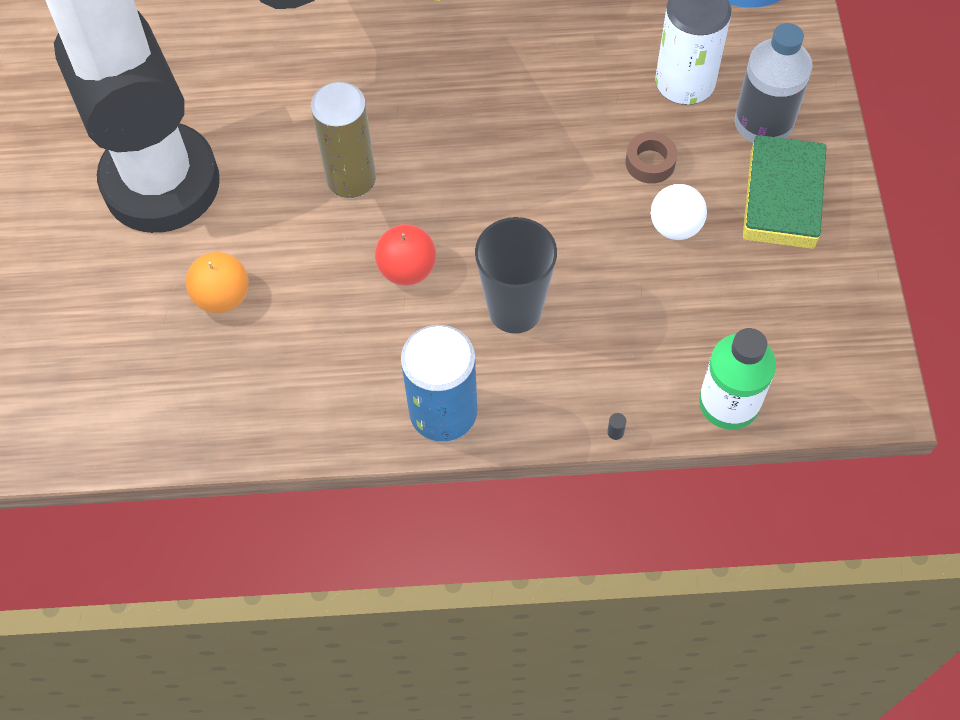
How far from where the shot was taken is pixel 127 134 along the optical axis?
125.3 cm

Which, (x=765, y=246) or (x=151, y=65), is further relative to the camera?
(x=765, y=246)

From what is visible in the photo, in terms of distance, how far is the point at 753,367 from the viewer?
3.916 feet

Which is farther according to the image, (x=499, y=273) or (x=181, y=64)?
(x=181, y=64)

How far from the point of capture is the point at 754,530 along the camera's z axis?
193.1cm

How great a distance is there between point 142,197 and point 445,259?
0.32 m

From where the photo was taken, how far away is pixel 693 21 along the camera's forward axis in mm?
1352

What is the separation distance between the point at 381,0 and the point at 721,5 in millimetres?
400

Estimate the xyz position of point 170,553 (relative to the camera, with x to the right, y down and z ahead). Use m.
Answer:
(-0.447, 0.280, 1.931)

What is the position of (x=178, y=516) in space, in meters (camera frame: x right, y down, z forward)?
(-0.442, 0.229, 1.956)

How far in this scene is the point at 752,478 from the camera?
1968 mm

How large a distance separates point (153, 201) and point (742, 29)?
677mm

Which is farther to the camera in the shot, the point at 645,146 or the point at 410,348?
the point at 645,146

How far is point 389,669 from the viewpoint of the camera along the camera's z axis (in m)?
1.21

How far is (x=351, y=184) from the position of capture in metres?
1.38

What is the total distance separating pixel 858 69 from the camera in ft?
7.56

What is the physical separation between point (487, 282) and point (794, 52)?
39.1 centimetres
